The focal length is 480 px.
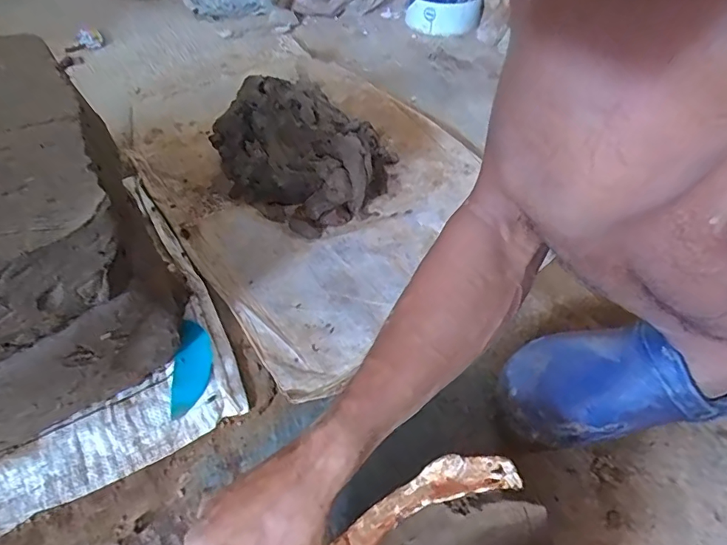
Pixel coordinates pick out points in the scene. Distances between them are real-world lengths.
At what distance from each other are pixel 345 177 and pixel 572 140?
1.551 ft

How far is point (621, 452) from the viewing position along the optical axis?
0.457m

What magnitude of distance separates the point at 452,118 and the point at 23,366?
73.2cm

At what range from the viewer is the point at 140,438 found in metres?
0.459

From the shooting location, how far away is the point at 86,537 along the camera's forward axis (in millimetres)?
409

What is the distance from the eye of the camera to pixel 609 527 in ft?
1.359

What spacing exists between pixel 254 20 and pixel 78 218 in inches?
36.63

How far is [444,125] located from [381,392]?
24.93 inches

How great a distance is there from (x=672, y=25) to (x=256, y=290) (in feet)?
1.650

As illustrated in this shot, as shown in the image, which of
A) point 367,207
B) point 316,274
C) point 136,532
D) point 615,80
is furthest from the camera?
point 367,207

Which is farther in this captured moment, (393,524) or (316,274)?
(316,274)

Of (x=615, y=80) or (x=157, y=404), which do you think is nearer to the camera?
(x=615, y=80)

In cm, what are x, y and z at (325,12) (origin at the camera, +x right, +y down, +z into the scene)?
(-8.7, -59.4, 108.5)

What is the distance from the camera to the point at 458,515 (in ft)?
1.132

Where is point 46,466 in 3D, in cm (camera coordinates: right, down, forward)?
(-29.4, 18.0, 44.2)

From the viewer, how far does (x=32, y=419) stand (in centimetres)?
42.5

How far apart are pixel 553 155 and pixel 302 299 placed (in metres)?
0.429

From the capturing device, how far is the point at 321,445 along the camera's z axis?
0.301m

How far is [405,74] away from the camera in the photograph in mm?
919

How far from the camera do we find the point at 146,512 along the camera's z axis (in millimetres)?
420

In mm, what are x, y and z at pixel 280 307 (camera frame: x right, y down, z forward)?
(-99, 42, 564)

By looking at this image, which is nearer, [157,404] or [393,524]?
[393,524]

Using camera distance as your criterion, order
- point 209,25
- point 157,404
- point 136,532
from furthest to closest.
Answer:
point 209,25
point 157,404
point 136,532
